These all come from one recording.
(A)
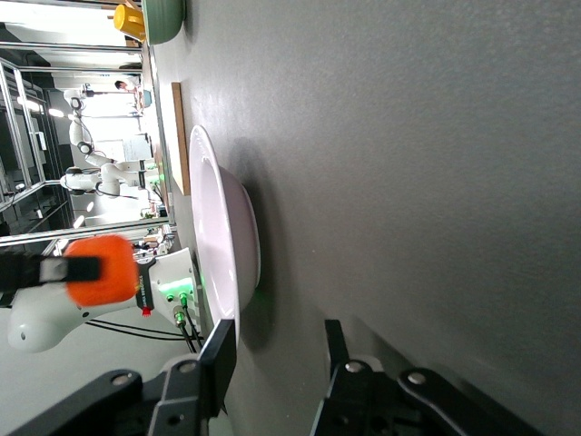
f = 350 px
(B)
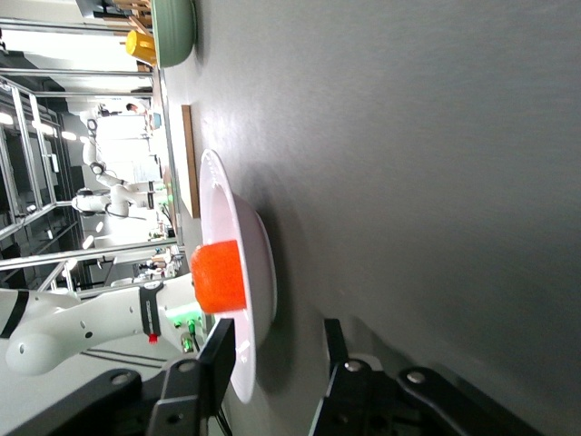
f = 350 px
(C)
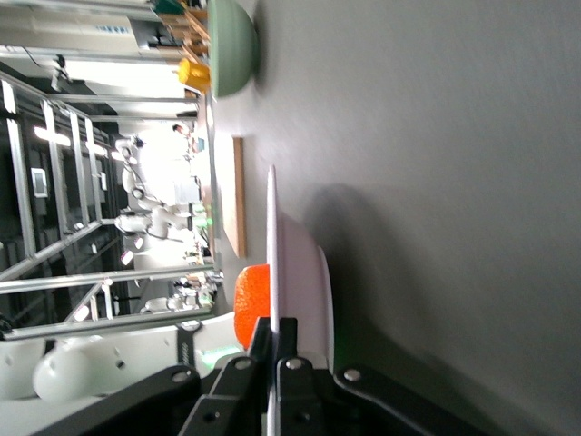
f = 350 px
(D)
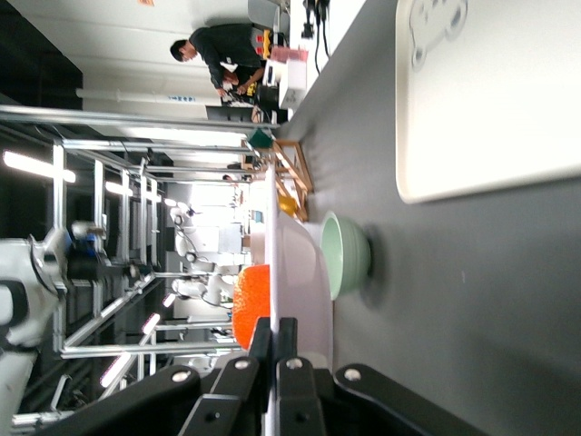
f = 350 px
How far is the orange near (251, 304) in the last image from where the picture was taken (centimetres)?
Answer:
The scene depth at the orange near (251, 304) in the last image is 21.5 cm.
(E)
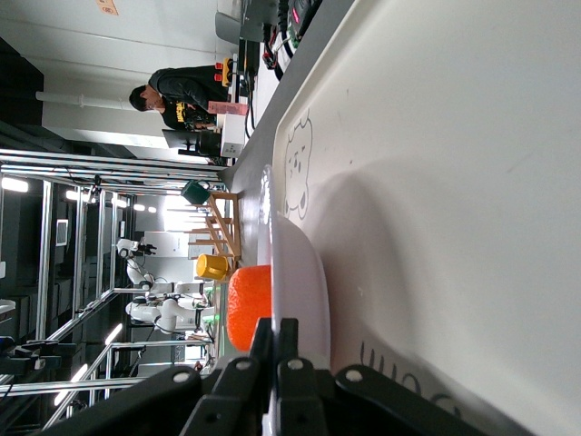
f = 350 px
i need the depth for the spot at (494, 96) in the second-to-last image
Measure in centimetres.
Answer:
Relative to the camera, the spot at (494, 96) in the second-to-last image sits at a depth of 28.1 cm.
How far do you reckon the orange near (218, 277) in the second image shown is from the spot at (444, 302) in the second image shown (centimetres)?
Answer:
From the orange near (218, 277) in the second image shown to the spot at (444, 302) in the second image shown it is 19.7 cm.
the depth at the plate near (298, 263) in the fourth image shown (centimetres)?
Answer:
Along the camera's viewing axis, the plate near (298, 263) in the fourth image shown is 18.2 cm out.
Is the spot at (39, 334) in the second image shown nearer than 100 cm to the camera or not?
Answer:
Yes
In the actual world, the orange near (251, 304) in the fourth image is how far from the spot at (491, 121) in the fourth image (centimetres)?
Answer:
Between the orange near (251, 304) in the fourth image and the spot at (491, 121) in the fourth image, the distance is 23.9 cm.
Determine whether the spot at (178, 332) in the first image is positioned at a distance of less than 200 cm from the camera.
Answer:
Yes
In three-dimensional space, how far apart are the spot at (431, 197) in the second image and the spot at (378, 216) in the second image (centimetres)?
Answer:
Taking depth into account, the spot at (431, 197) in the second image and the spot at (378, 216) in the second image are 3.1 cm apart.
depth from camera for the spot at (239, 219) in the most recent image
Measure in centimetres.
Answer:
The distance from the camera to the spot at (239, 219) in the most recent image comes out to 104.1 cm.
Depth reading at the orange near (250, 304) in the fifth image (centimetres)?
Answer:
The orange near (250, 304) in the fifth image has a depth from the camera of 22.1 cm.
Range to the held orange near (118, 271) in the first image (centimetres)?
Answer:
The depth of the held orange near (118, 271) in the first image is 37.3 cm.
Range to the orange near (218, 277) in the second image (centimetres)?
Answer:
Measured from the camera, the orange near (218, 277) in the second image is 27.5 cm away.
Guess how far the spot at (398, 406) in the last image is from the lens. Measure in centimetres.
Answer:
In camera coordinates, the spot at (398, 406) in the last image has a depth of 9.6 cm.
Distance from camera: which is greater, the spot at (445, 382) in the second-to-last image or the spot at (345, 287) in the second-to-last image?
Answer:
Ranking the spot at (445, 382) in the second-to-last image and the spot at (345, 287) in the second-to-last image by depth, the farther comes out as the spot at (345, 287) in the second-to-last image.
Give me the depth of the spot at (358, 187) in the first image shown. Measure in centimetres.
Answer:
The camera sees the spot at (358, 187) in the first image shown at a depth of 14.9 cm.
